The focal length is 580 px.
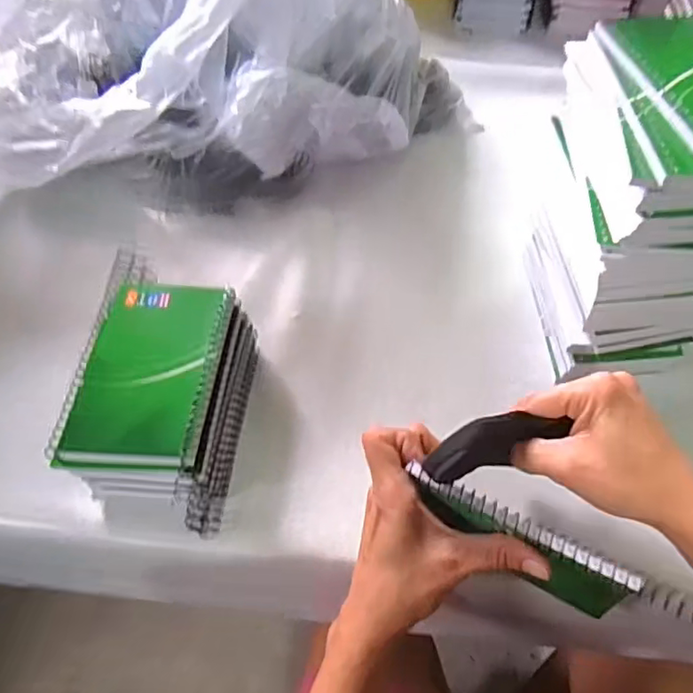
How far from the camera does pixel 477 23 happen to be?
0.693 meters

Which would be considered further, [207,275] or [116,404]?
[207,275]

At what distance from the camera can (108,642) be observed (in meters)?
1.032

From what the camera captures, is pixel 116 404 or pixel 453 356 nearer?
pixel 116 404

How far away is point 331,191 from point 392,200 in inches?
2.30

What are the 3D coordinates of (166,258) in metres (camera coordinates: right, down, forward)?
(-0.157, -0.078, 0.531)

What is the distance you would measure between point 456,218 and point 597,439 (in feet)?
0.958

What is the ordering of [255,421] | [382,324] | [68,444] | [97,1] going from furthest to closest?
[97,1] > [382,324] > [255,421] > [68,444]

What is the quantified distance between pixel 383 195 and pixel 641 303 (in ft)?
0.876

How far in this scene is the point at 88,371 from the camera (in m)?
0.383

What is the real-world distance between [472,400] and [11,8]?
0.470 metres

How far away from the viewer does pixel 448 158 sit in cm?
57.3

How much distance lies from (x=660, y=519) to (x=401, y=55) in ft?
1.548

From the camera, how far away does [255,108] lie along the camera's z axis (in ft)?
1.688

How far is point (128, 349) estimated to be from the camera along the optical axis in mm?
393

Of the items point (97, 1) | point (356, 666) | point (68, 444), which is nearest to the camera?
point (356, 666)

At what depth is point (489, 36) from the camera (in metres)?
0.695

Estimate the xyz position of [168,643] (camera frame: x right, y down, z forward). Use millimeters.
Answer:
(-317, 541, 1063)

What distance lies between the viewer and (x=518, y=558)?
29.1 centimetres

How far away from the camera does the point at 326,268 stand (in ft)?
1.665

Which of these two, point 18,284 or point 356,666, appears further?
point 18,284

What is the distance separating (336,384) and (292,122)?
0.250m

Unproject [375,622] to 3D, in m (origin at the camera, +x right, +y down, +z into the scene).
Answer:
(0.017, 0.147, 0.302)
